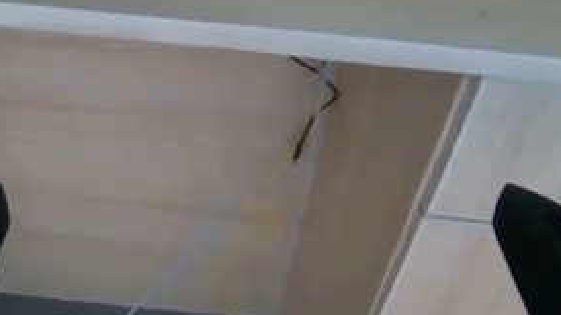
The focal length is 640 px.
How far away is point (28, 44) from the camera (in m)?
0.942

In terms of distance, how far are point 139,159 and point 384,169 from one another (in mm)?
562

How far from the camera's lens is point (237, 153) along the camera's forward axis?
107.5 centimetres

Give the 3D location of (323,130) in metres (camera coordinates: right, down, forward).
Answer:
(0.065, -0.039, 1.020)

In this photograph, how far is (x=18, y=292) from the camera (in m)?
1.293

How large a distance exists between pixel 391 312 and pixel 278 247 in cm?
63.1

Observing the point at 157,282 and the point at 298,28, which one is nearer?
the point at 298,28

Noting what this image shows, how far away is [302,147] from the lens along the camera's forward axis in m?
1.060

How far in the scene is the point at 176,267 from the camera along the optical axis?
124.9cm

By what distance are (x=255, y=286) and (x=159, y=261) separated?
0.202 meters

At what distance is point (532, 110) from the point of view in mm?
461

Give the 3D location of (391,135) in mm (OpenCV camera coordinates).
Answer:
(102, -18, 617)

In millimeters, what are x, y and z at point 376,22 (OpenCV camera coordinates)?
(62, -87, 442)

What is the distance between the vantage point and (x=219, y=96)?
100.6 centimetres

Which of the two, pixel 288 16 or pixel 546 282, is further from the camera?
pixel 288 16

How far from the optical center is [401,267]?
55.9 centimetres

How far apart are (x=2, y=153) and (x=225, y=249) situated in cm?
44.4

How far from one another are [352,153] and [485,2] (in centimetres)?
32.4

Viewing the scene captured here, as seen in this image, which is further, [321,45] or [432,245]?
[432,245]

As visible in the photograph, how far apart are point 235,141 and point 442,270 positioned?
1.824 feet

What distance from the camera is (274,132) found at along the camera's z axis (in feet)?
3.445

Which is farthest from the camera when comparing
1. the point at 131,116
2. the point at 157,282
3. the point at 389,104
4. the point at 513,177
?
the point at 157,282

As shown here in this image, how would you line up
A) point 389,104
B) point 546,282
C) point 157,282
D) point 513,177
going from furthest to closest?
point 157,282 → point 389,104 → point 513,177 → point 546,282
